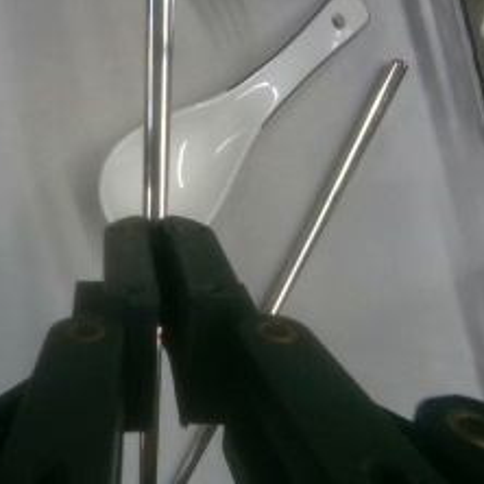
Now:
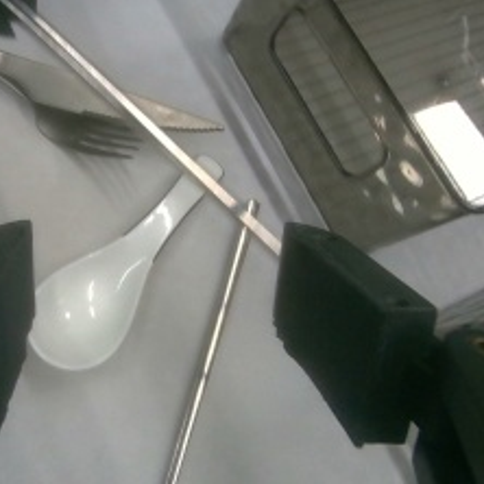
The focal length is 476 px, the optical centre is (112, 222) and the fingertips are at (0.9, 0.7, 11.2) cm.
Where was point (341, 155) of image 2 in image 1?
out of view
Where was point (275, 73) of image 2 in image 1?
out of view
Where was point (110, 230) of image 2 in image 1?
[212, 80]
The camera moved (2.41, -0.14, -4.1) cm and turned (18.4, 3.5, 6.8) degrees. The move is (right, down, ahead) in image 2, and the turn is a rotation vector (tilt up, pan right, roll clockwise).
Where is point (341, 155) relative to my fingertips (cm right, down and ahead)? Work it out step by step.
Match in image 1: out of view, so can't triangulate
Estimated depth ≈ 22.4 cm
Right of the camera = (x - centre x) * depth / focal length = (341 - 112) * 22.4 / 476 = 10.8 cm
Down from the camera = (y - centre y) * depth / focal length = (155 - 222) * 22.4 / 476 = -3.2 cm
Offset = (right, down, depth) - fingertips = (10.8, -3.2, 22.4) - (0.9, 0.7, 11.2) = (9.9, -3.9, 11.2) cm
Would closing now pinch that exact spot? no
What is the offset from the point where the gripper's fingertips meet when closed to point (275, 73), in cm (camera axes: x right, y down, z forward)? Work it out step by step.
Match in image 1: out of view, so can't triangulate
Estimated depth ≈ 24.7 cm
Right of the camera = (x - centre x) * depth / focal length = (275 - 112) * 24.7 / 476 = 8.5 cm
Down from the camera = (y - centre y) * depth / focal length = (73 - 222) * 24.7 / 476 = -7.7 cm
Offset = (right, down, depth) - fingertips = (8.5, -7.7, 24.7) - (0.9, 0.7, 11.2) = (7.6, -8.4, 13.5) cm
Would closing now pinch that exact spot? no
